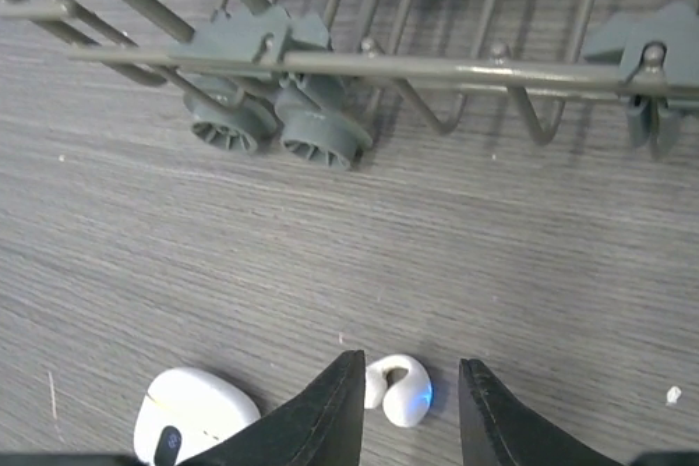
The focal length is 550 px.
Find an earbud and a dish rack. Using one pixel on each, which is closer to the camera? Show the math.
Earbud: at (398, 389), depth ≈ 17.8 cm
Dish rack: at (431, 73), depth ≈ 11.2 cm
Depths: 11.2 < 17.8
Closer to the camera: dish rack
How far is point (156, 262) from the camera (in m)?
0.249
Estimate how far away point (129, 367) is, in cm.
24.8
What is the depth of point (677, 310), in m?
0.158
